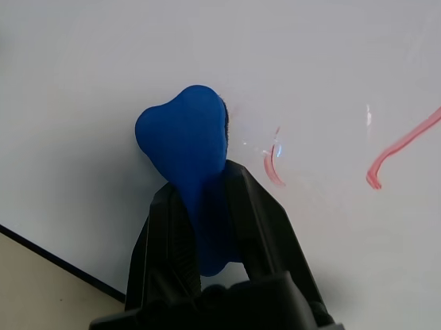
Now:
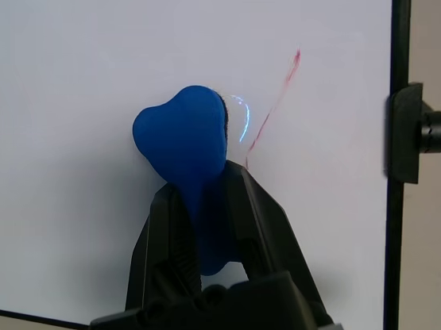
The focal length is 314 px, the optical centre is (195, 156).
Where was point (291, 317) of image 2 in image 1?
on the gripper
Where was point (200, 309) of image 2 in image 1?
on the gripper
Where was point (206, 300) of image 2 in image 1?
on the gripper
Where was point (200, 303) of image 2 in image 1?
on the gripper
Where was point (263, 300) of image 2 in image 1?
on the gripper
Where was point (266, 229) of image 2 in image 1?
on the gripper
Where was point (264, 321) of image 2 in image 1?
on the gripper
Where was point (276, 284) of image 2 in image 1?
on the gripper
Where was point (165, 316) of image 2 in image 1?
on the gripper
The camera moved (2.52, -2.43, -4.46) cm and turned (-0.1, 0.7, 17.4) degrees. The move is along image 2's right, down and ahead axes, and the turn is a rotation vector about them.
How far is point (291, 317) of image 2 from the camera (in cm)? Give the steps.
In image 1: it moves with the camera, so can't triangulate
Depth by eye ≈ 5.8 cm
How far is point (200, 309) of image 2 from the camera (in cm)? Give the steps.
In image 1: it moves with the camera, so can't triangulate
Depth by eye ≈ 6.7 cm
